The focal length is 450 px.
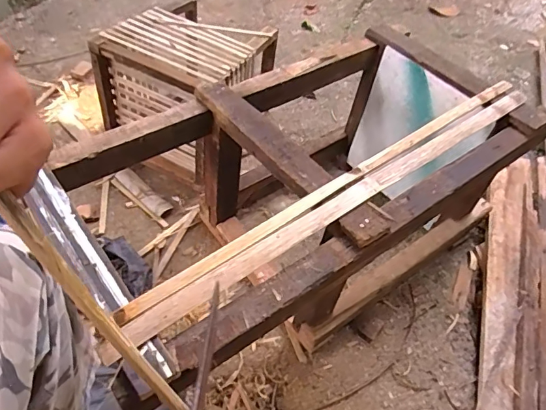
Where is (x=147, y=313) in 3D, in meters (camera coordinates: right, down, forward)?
(-0.145, 0.125, 0.511)

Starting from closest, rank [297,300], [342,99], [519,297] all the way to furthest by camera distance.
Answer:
[297,300]
[519,297]
[342,99]

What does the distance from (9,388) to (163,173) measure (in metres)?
0.799

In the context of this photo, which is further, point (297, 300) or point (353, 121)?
point (353, 121)

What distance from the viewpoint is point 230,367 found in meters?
0.855

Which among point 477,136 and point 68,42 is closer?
point 477,136

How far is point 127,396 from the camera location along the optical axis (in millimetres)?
474

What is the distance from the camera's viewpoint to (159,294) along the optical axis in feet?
1.730

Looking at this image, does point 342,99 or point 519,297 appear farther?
point 342,99

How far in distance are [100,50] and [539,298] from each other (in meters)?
1.054

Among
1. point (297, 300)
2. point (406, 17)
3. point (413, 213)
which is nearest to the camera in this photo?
point (297, 300)

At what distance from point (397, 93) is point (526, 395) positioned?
644 millimetres

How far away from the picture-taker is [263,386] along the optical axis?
33.05 inches

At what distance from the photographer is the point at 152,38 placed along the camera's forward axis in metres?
1.043

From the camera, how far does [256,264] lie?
22.48 inches

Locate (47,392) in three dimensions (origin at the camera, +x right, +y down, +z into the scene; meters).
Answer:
(-0.235, 0.196, 0.452)

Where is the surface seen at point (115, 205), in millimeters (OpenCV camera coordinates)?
(-384, 2, 1082)

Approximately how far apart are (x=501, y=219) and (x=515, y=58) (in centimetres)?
91.2

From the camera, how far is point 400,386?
33.93 inches

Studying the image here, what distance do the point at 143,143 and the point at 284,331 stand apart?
0.454 m

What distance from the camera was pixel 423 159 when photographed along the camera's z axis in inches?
28.77

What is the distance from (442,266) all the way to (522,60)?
1.053 meters

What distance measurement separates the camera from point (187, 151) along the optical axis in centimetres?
114.0
